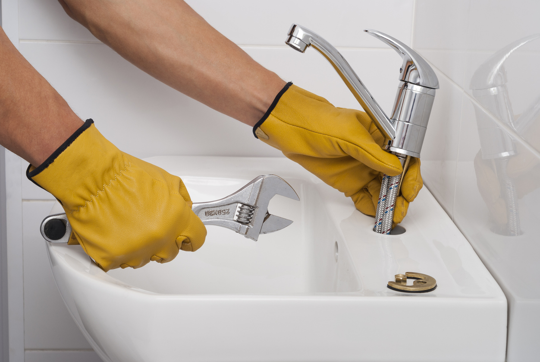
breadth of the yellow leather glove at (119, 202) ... 99 mm
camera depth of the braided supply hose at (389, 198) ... 667 mm
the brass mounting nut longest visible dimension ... 42 mm
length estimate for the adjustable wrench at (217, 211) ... 264 mm
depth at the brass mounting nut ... 548 mm
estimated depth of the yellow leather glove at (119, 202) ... 587 mm
